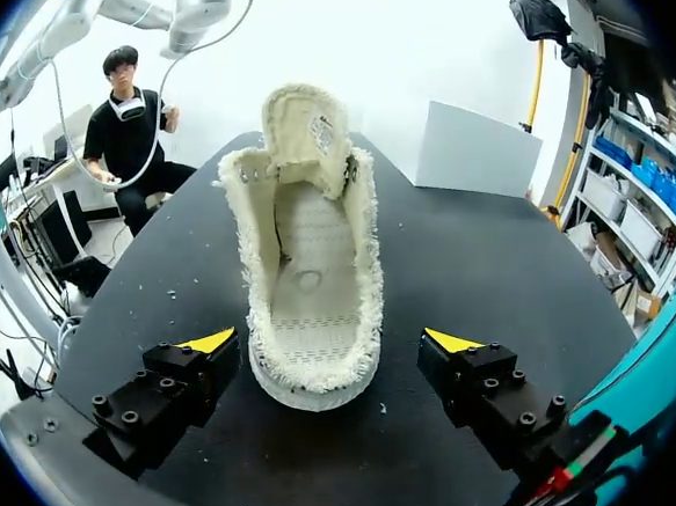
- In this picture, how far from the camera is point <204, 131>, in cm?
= 136.4
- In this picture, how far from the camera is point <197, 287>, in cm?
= 17.7
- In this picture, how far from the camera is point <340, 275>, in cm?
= 18.8
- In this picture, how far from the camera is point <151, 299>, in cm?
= 16.0
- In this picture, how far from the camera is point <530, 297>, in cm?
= 19.0
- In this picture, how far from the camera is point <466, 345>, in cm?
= 8.1
